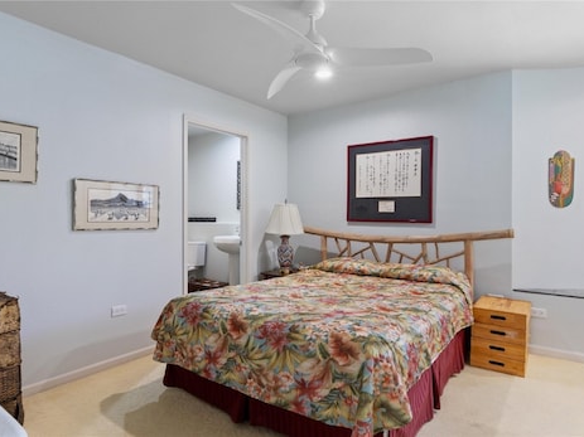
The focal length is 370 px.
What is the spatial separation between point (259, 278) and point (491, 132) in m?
2.89

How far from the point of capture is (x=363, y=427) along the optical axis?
1.59m

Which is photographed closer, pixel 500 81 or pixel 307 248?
pixel 500 81

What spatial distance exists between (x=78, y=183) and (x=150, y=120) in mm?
883

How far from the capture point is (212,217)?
560 cm

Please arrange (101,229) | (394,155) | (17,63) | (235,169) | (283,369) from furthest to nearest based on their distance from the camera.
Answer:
(235,169) > (394,155) > (101,229) > (17,63) > (283,369)

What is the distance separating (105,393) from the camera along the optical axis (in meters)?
2.52

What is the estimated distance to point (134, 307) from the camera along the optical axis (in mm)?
3164

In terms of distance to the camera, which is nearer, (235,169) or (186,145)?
(186,145)

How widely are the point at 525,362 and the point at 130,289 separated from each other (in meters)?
3.20

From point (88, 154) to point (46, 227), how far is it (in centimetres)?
64

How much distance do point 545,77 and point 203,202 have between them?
176 inches

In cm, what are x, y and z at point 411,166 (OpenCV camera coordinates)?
(126, -55, 396)

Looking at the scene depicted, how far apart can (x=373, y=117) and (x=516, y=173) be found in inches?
60.0

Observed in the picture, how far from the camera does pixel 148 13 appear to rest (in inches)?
94.5

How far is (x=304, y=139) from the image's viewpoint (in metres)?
4.74

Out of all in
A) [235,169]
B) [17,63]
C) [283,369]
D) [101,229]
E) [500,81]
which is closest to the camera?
[283,369]

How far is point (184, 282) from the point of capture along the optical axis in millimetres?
3578

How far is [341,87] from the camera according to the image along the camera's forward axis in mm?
3783

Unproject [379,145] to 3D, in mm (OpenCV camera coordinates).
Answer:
(963, -814, 4152)

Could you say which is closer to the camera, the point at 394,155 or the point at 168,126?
the point at 168,126

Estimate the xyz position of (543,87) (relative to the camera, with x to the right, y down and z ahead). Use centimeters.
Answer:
(228, -119, 344)

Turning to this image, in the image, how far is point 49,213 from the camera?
2.60 metres
